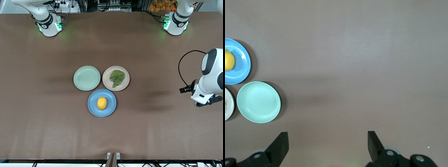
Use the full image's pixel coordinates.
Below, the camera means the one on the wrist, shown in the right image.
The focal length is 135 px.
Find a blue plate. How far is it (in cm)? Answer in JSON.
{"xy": [242, 66], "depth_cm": 59.8}
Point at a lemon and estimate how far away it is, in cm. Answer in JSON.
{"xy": [228, 60], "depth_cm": 55.1}
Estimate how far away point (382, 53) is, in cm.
59.3
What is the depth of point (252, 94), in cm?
62.4
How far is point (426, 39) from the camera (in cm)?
58.1
